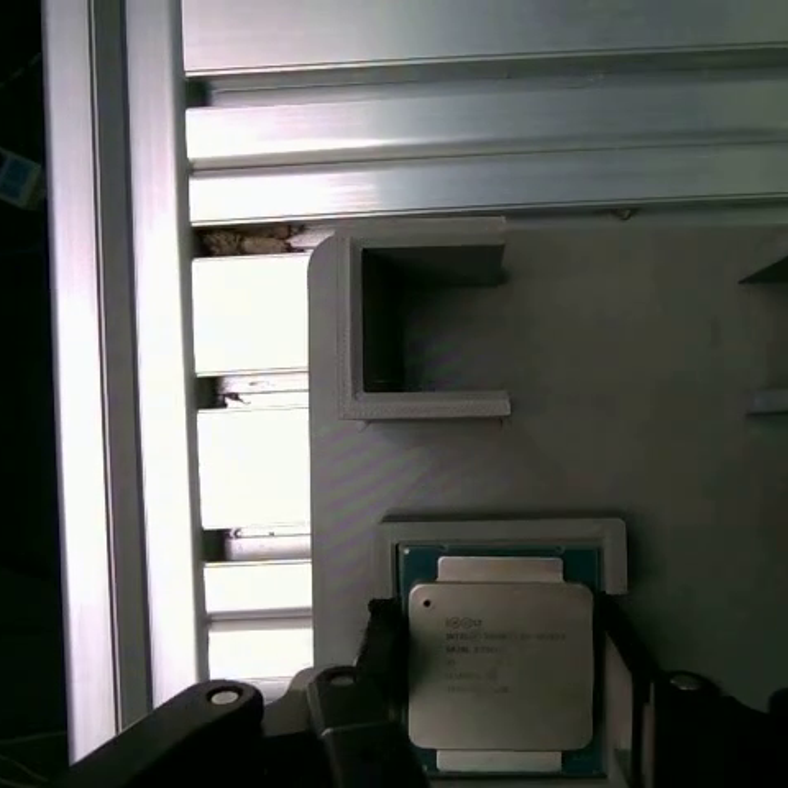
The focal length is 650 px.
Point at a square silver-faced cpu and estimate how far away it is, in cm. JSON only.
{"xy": [503, 672], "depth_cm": 14.6}
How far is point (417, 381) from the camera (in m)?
0.161
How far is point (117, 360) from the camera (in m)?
0.169
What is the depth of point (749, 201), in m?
0.168
